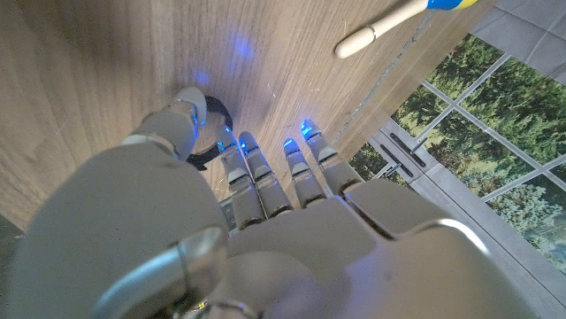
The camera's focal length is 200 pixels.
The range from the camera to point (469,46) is 441 millimetres.
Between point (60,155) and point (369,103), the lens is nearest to point (60,155).
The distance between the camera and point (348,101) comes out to 342 millimetres.
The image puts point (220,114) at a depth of 193 millimetres.
